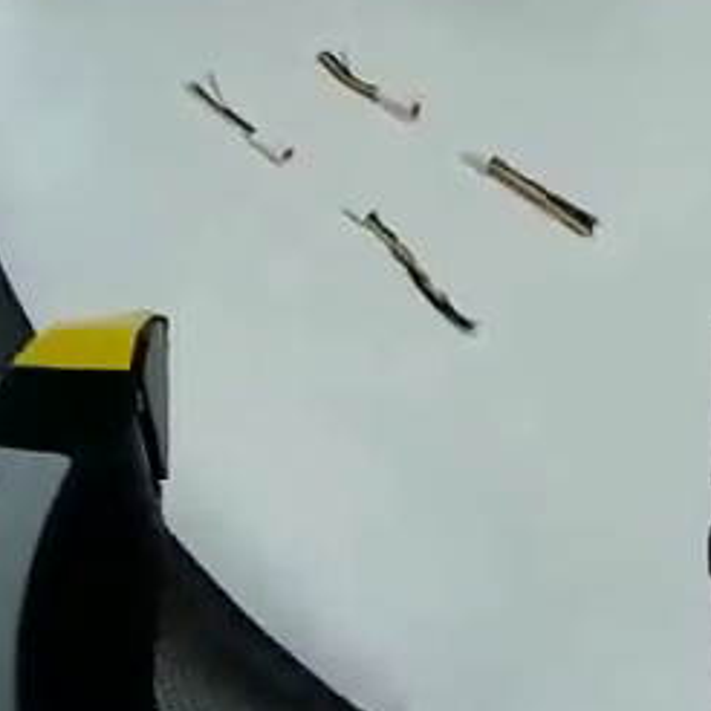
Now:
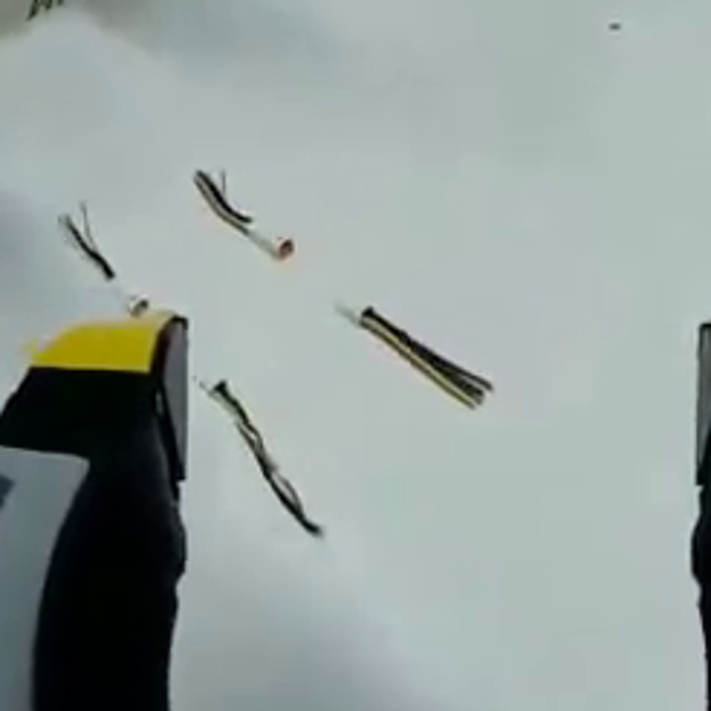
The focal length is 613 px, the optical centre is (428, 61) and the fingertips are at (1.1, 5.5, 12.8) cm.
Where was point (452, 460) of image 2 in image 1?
[572, 278]
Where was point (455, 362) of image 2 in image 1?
[568, 201]
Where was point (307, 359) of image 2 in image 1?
[443, 194]
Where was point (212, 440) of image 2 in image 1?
[363, 263]
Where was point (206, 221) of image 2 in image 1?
[333, 88]
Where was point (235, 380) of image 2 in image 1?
[384, 210]
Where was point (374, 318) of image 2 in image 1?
[500, 165]
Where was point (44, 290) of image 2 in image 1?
[180, 143]
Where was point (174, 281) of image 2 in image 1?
[310, 134]
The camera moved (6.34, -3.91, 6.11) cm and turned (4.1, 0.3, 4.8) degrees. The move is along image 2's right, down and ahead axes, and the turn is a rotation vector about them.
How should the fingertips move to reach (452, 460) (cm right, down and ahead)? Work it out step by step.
In image 1: (572, 278)
Lens distortion: too large to triangulate
Depth by eye ≈ 19.4 cm
Right of the camera ≈ 0.9 cm
Down from the camera ≈ 14.9 cm
From the fingertips = (right, down, depth) - fingertips = (0.9, 14.9, 19.4) - (1.1, 5.5, 12.8) = (-0.2, 9.4, 6.6) cm
Would the fingertips close on that exact spot? no
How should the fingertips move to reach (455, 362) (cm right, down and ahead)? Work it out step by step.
In image 1: (568, 201)
Lens distortion: too large to triangulate
Depth by eye ≈ 23.6 cm
Right of the camera ≈ 1.1 cm
Down from the camera ≈ 12.7 cm
From the fingertips = (right, down, depth) - fingertips = (1.1, 12.7, 23.6) - (1.1, 5.5, 12.8) = (0.0, 7.2, 10.8) cm
Would the fingertips close on that exact spot? no
